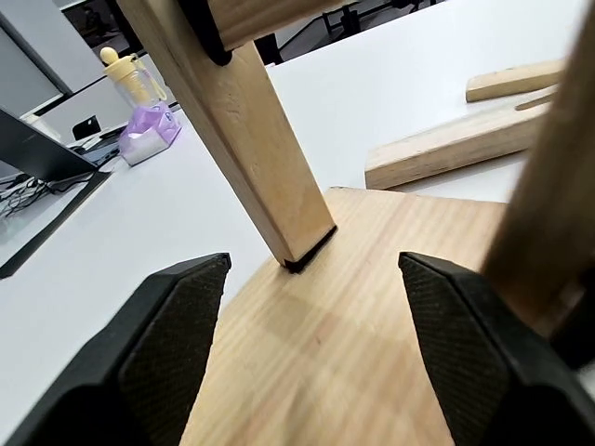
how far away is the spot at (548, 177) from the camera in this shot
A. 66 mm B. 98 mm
A
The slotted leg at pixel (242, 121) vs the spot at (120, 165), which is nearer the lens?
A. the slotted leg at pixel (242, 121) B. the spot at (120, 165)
A
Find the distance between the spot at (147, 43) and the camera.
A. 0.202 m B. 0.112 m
B
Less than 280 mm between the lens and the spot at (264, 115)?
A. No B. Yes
B
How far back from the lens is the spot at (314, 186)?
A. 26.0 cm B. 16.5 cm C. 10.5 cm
B
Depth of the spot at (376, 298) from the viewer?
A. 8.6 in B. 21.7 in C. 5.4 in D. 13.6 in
C
